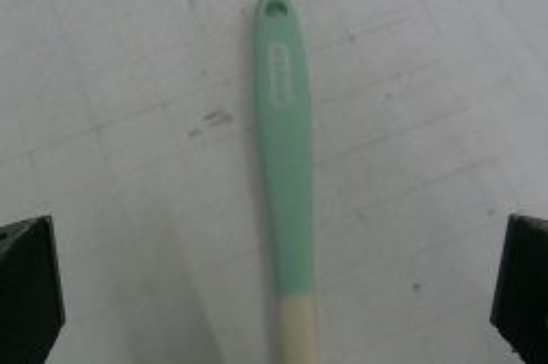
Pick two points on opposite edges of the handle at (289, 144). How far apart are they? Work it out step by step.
True size ≈ 1.6 cm
Endpoints: (261, 147), (310, 143)
Size in the image = √((310 − 261)² + (147 − 143)²) = 49 px
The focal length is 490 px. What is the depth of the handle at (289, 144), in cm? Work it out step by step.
Distance from the camera = focal length × true size ÷ size in the image = 490 × 1.6 ÷ 49 = 16.0 cm
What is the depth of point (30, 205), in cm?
15.9
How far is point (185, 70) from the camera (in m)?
0.171
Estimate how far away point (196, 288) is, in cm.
15.1
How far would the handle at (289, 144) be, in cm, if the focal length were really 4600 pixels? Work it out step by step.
Distance from the camera = focal length × true size ÷ size in the image = 4600 × 1.6 ÷ 49 = 150.2 cm
